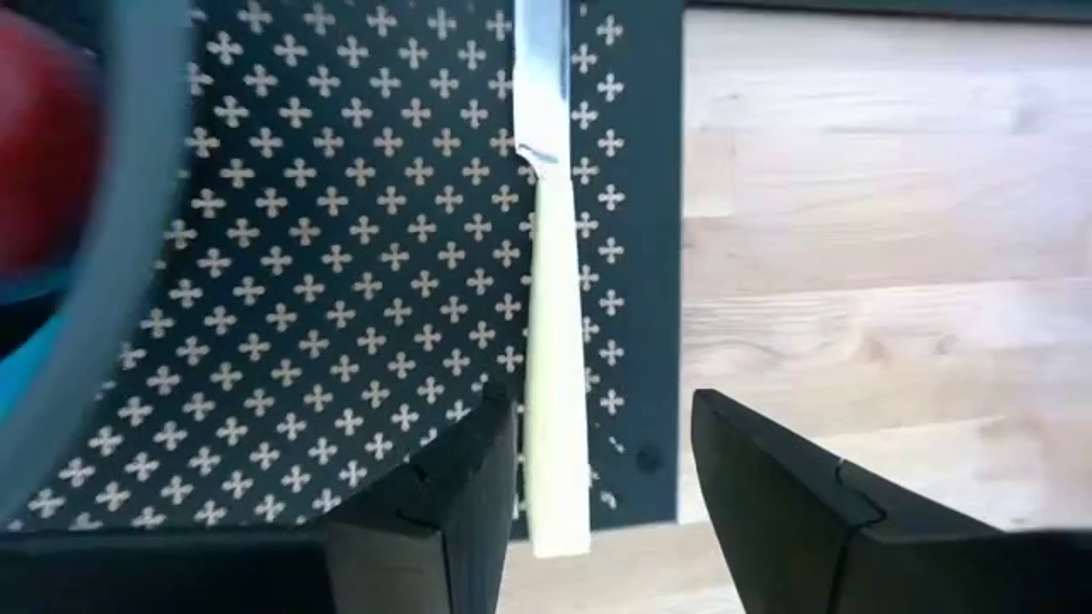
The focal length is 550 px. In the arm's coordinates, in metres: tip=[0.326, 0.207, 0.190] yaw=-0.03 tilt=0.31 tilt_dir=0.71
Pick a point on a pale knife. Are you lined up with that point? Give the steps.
Pale knife: at (550, 307)
Going straight down, the gripper lands at: (545, 354)
Error right in the picture ≈ 0.002 m
Error up in the picture ≈ 0.013 m
Picture right, in the arm's axes = (cos(yaw), sin(yaw)) = (cos(-0.03), sin(-0.03)) = (1.000, -0.030)
Picture up, in the arm's axes = (-sin(yaw), cos(yaw)) = (0.030, 1.000)
Move = error right × picture right + error up × picture up = 0.002 × (1.000, -0.030) + 0.013 × (0.030, 1.000) = (0.002, 0.013) m
Goal = tip + move = (0.326, 0.207) + (0.002, 0.013) = (0.328, 0.220) m
Distance to move = √(0.002² + 0.013²) = 0.013 m
Lined up (within 0.02 m)? 0.013 < 0.02, so yes
